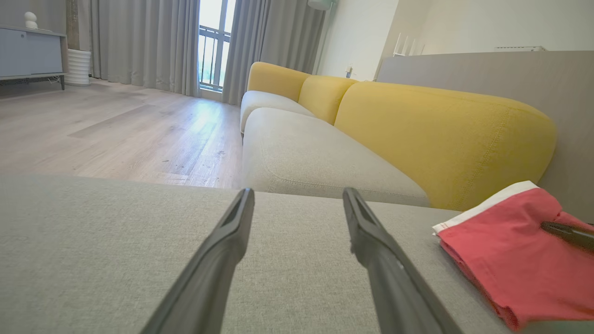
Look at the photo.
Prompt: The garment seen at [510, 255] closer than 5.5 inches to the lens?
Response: nope

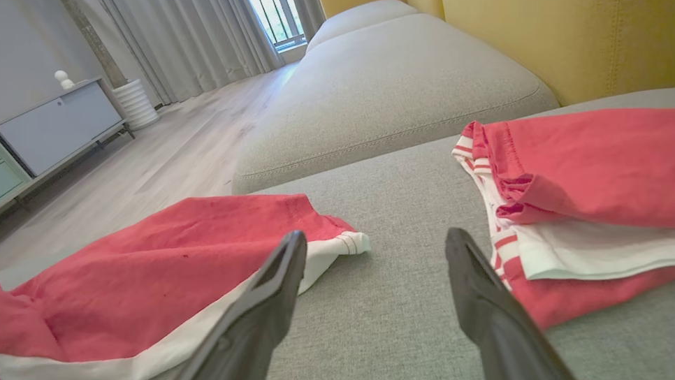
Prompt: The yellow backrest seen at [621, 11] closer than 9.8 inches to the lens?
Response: nope

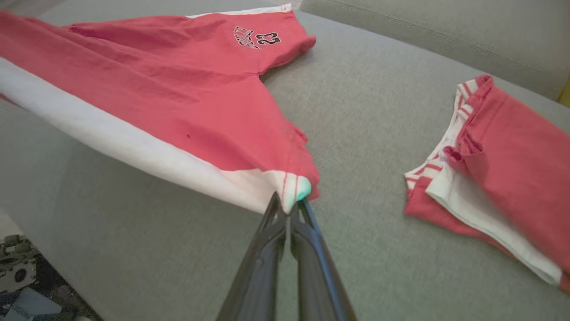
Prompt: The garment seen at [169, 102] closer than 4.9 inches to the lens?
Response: nope

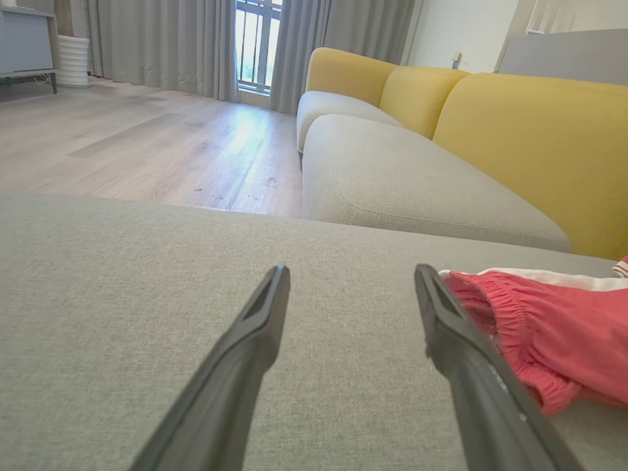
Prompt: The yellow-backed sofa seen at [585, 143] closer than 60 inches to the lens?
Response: yep

